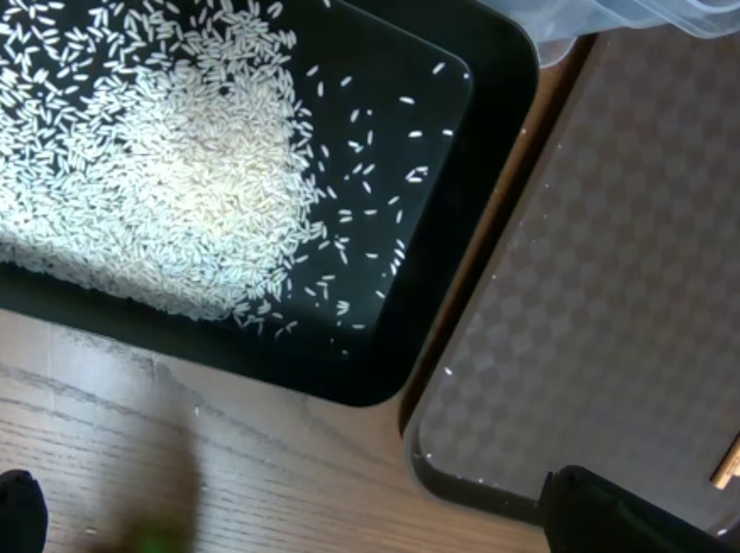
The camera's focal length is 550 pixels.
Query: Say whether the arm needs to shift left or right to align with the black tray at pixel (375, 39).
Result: right
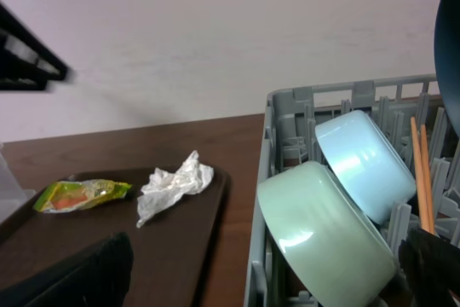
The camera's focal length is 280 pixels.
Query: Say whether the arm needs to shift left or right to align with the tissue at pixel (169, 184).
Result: left
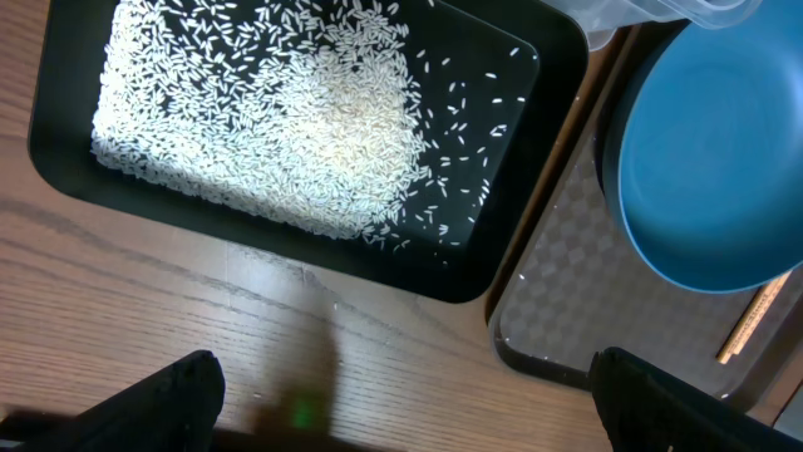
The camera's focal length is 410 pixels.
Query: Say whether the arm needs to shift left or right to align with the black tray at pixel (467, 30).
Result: right
